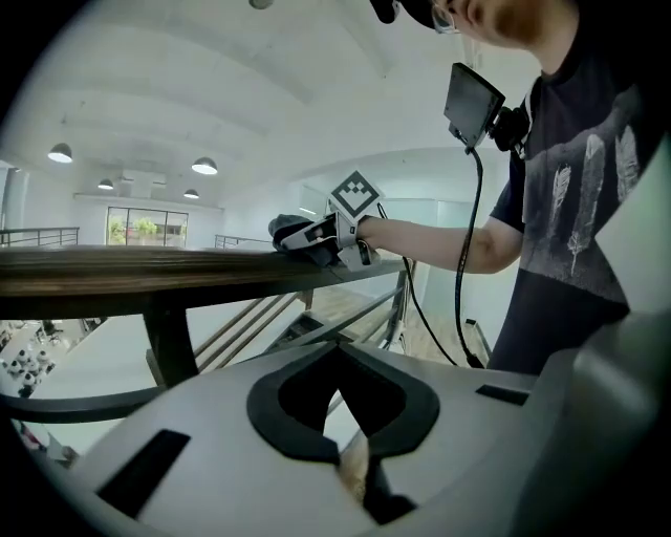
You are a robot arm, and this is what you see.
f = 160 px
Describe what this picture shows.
A fisheye view past a gripper's dark jaws shows a person in a dark T-shirt reaching a device-fitted hand to a wooden-topped railing in a bright white room with stairs and hanging lamps.

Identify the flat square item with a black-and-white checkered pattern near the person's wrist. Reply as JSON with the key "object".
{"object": "fiducial marker"}

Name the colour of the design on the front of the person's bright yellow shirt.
The shirt is dark, with a grey-white design.

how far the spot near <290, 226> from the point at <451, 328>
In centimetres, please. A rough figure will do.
~300 centimetres

